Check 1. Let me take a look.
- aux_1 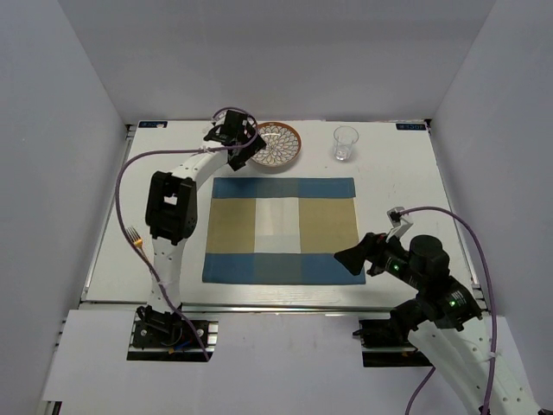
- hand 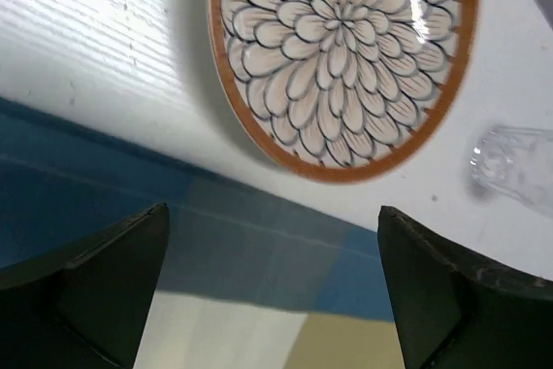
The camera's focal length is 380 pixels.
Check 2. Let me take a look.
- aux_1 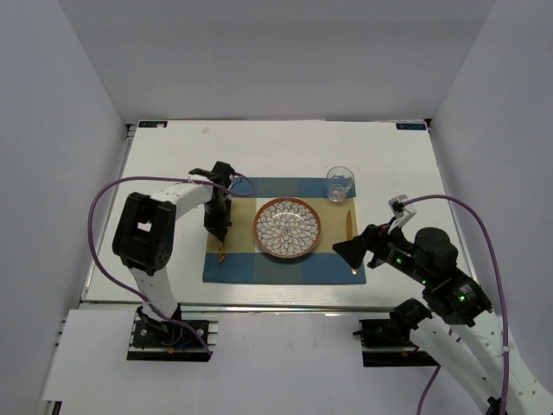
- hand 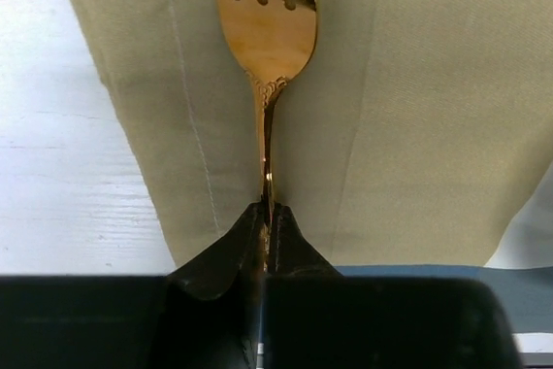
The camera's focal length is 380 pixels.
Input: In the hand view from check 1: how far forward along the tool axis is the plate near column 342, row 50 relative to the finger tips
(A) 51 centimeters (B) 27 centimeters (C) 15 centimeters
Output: C
